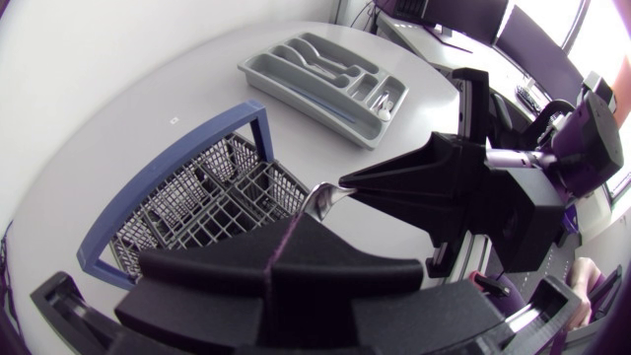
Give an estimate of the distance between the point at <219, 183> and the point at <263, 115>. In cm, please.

Just about 9.6 cm.

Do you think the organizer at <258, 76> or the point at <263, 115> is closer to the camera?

Looks like the point at <263, 115>.

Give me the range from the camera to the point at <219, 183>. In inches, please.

Around 9.1 in.

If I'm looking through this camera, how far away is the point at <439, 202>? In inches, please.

Its depth is about 5.0 in.

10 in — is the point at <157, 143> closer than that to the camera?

No

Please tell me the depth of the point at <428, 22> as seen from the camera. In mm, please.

Roughly 1055 mm from the viewpoint.

